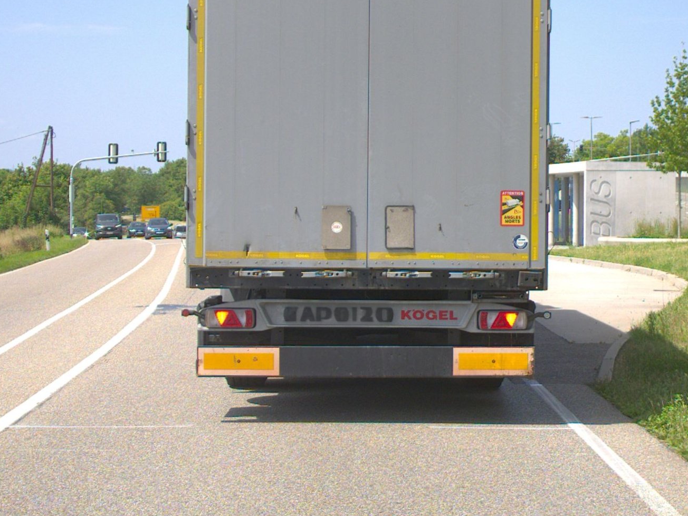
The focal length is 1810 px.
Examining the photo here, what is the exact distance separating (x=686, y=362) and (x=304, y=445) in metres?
5.90

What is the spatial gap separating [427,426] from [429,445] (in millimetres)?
984

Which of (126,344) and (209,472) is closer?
(209,472)

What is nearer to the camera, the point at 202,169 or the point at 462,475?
the point at 462,475

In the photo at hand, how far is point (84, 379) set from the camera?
16057 millimetres

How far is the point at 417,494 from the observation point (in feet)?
31.8

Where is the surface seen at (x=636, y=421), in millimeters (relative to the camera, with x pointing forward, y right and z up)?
(13180, 2138, -1187)

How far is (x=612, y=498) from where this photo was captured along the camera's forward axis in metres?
9.66

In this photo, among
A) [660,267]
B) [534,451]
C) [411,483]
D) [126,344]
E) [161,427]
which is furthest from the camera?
[660,267]

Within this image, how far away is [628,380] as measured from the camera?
51.3 feet

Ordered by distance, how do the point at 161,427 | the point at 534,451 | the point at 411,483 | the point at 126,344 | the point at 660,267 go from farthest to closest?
the point at 660,267 → the point at 126,344 → the point at 161,427 → the point at 534,451 → the point at 411,483

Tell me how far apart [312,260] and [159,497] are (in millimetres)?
3119

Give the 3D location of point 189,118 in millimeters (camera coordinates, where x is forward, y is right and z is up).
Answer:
(12187, -1039, 929)

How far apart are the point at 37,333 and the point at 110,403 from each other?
340 inches

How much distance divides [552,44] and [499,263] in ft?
4.99

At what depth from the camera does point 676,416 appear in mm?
12958

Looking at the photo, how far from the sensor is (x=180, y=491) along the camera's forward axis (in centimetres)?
966

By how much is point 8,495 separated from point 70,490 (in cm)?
37

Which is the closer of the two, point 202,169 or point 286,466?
point 286,466

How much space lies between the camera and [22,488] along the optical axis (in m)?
9.84

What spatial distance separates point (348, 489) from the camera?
9.77 m

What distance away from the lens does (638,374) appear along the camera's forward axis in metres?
16.2

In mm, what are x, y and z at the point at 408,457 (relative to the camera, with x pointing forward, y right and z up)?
(11076, 391, -1211)
